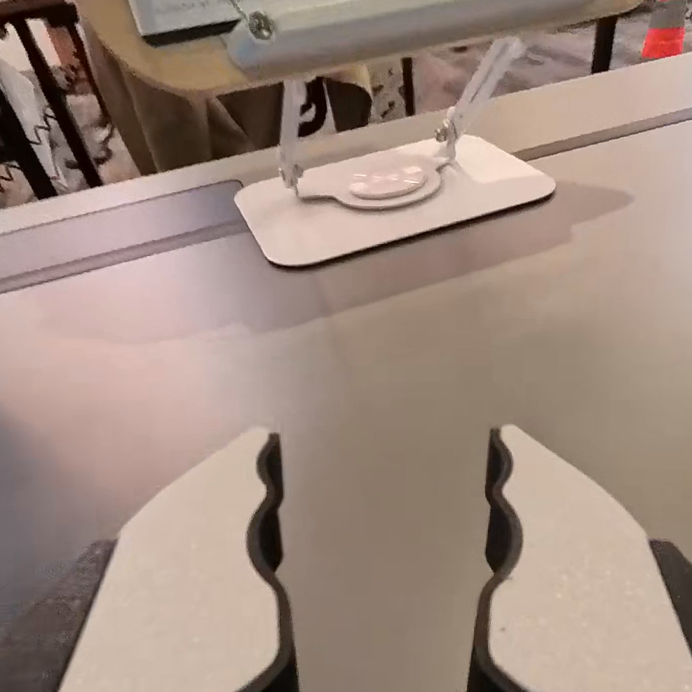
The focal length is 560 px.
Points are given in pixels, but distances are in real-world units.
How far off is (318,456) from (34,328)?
24.1 cm

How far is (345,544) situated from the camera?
211 millimetres

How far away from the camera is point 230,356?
33.3cm

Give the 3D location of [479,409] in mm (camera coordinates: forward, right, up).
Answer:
(264, 65, -32)

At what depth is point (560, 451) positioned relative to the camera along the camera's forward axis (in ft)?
0.767

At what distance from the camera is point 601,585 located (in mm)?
74

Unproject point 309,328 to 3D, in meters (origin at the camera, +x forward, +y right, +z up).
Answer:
(0.346, -0.019, 0.005)

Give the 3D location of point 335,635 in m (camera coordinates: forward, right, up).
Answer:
(0.179, -0.003, -0.101)

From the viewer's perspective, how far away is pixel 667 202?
1.338ft

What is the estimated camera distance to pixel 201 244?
466mm

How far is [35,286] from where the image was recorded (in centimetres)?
45.0

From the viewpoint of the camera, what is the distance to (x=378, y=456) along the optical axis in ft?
0.817

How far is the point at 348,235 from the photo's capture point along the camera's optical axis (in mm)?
433
